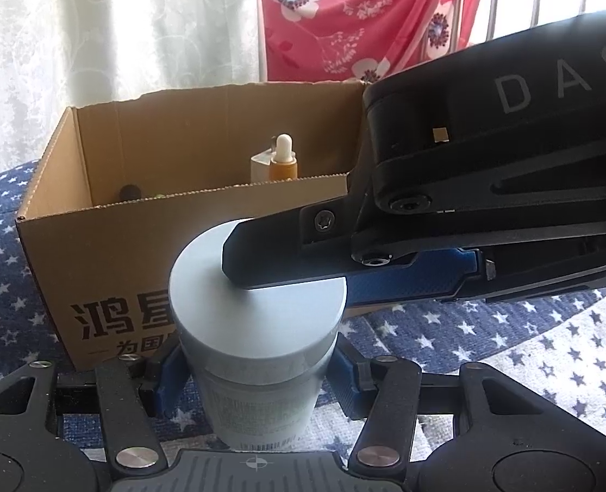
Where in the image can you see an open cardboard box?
(105, 255)

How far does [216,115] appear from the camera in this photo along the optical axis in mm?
377

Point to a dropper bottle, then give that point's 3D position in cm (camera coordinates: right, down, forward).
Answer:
(283,160), at (-1.4, -6.1, 29.1)

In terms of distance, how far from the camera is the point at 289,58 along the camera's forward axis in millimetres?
1340

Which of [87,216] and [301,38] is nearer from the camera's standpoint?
[87,216]

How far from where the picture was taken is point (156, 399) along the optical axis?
9.6 cm

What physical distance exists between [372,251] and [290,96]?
0.350m

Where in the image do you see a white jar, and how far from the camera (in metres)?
(257, 320), 0.105 metres

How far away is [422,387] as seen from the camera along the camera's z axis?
3.71 inches

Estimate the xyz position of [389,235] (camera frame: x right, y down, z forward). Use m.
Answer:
(0.016, -0.002, 0.074)

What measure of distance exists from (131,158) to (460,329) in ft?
1.073

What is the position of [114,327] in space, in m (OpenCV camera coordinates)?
(-0.103, 0.045, 0.207)

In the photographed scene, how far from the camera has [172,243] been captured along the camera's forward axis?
0.197m

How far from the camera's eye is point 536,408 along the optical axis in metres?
0.074

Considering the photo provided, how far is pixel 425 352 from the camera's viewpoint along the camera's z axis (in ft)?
0.860

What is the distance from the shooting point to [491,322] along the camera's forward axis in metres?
0.289

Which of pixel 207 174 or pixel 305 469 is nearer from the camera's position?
pixel 305 469

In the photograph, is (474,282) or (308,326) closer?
(308,326)

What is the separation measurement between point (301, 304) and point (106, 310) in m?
0.138

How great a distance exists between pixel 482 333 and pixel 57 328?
282 millimetres
